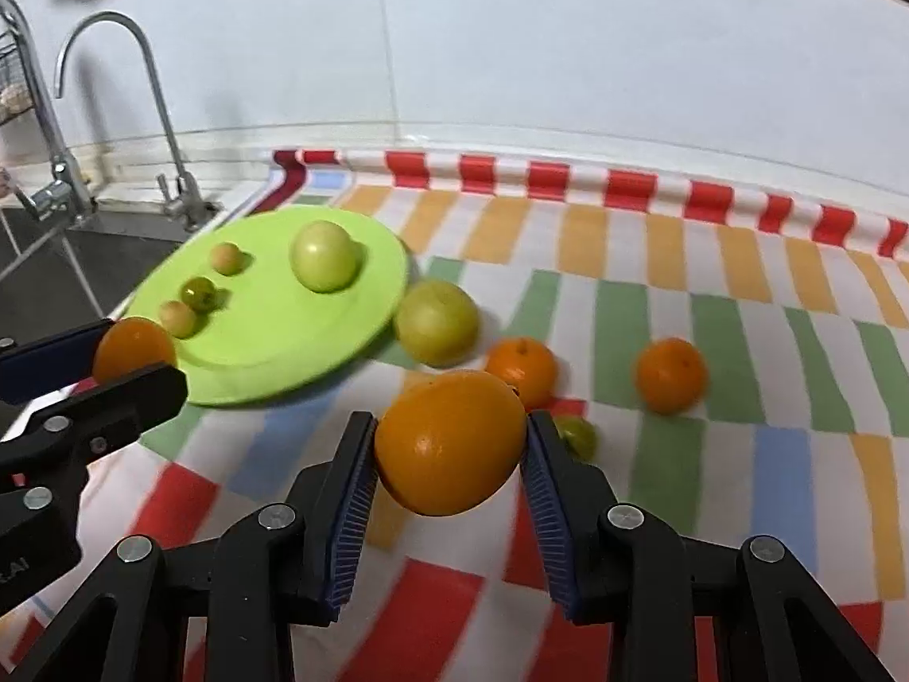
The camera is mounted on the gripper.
Operator: Looking at the yellow-green fruit at column 440, row 321 and the orange at column 452, row 435, which would be longer if you measured them in real life? Format: JSON
Robot: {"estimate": "yellow-green fruit"}
Operator: Is the lime green plate at column 276, row 335 to the right of the striped cloth at column 860, row 425 or to the left of it, in the image? Format: JSON
Robot: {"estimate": "left"}
Operator: The orange at column 452, row 435 is the target. Which way does the striped cloth at column 860, row 425 have to move in the image to reach it, right or left? Format: JSON
Robot: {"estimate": "left"}
